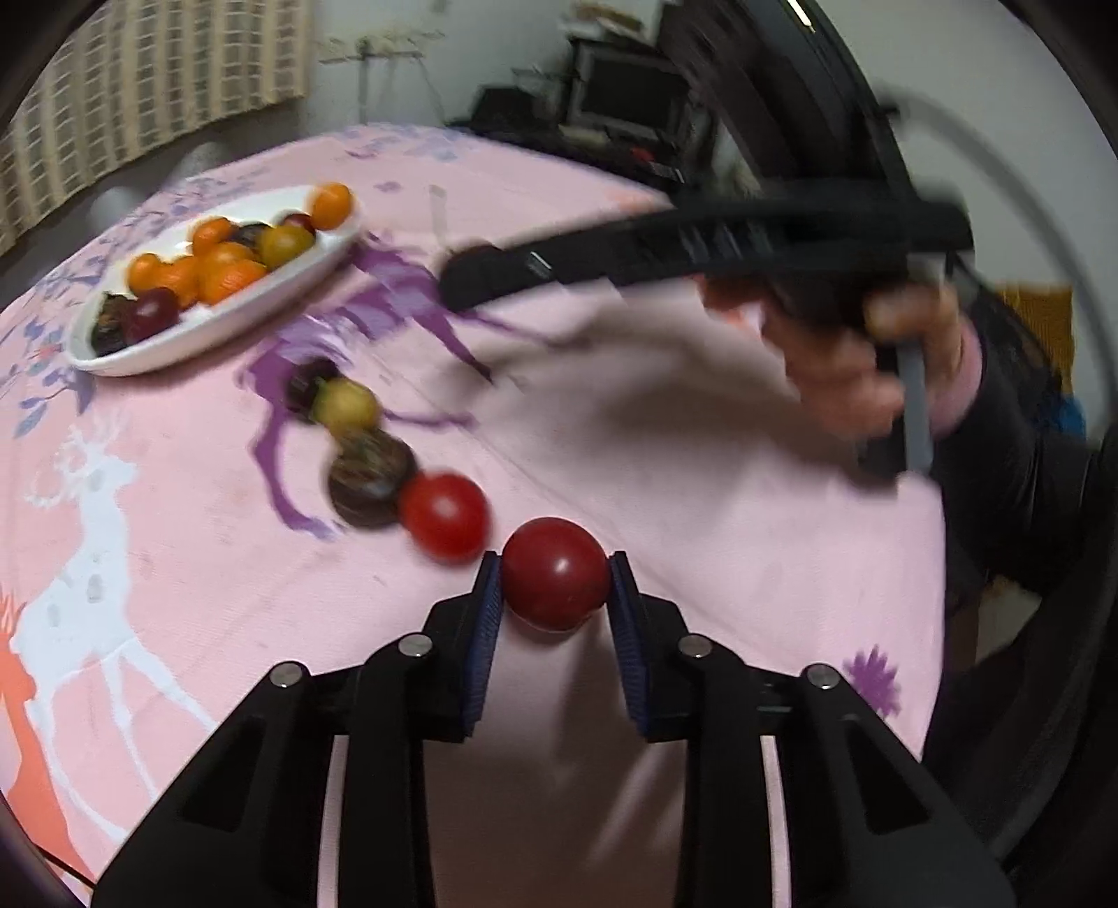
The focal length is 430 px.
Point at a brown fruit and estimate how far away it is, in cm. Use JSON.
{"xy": [369, 476], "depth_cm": 13.6}
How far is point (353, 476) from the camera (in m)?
0.135
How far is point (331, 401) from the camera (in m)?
0.152
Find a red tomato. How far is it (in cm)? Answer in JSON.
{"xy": [556, 575], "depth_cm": 11.1}
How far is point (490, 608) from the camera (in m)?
0.101
